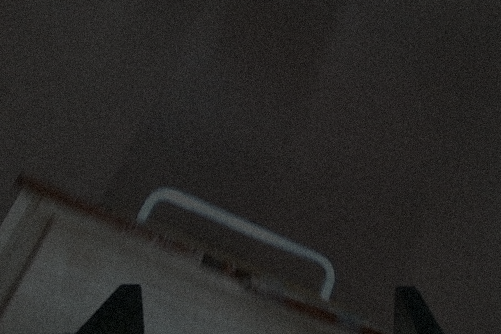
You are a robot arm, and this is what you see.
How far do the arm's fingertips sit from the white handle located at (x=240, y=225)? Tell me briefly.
Measured from the fingertips, the white handle located at (x=240, y=225) is 33.0 cm away.
